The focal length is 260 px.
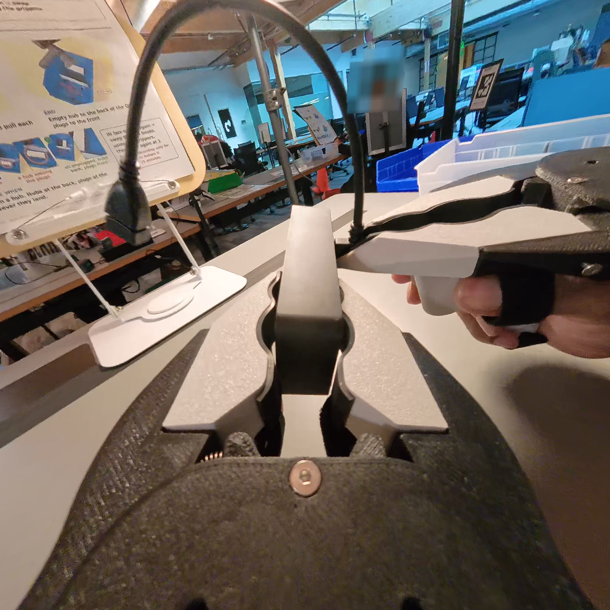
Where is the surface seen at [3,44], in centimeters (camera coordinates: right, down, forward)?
(-34.1, -29.5, 28.9)

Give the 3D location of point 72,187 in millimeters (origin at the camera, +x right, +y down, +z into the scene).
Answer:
(-306, -155, 337)

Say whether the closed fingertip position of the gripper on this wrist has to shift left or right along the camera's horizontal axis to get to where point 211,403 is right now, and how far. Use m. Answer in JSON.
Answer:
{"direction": "left", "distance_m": 0.025}

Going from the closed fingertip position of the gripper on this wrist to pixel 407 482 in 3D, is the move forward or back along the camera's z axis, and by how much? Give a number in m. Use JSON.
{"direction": "back", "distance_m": 0.103}

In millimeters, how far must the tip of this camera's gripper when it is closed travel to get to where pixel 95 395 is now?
295

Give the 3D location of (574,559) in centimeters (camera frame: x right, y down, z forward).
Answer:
(12.8, 12.0, 12.1)

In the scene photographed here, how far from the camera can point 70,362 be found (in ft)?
1.155

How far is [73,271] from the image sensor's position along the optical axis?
135.5 centimetres

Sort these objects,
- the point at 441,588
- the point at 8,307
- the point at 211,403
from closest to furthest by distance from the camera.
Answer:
1. the point at 441,588
2. the point at 211,403
3. the point at 8,307

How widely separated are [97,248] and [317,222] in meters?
1.892

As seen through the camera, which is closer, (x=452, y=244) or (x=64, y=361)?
(x=452, y=244)

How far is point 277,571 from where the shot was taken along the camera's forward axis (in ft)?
0.130

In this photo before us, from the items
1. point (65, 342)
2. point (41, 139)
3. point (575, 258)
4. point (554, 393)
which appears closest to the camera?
point (575, 258)

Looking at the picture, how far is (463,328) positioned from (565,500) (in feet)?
0.456

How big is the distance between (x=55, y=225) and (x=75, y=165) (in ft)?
0.275

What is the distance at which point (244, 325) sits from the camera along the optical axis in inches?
3.80

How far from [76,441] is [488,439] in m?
0.331

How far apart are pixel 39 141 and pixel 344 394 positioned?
18.49 inches

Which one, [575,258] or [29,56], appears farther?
[29,56]

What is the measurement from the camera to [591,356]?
155 millimetres

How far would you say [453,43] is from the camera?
1065 millimetres

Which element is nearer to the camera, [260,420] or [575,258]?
[260,420]

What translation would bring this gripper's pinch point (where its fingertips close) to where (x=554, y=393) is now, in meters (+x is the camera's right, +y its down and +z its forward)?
(0.178, 0.079, 0.030)

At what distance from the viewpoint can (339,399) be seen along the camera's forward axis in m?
0.076

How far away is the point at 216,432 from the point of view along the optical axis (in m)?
0.063

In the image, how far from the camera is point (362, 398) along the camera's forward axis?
0.070 meters

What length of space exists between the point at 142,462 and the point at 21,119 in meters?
0.460
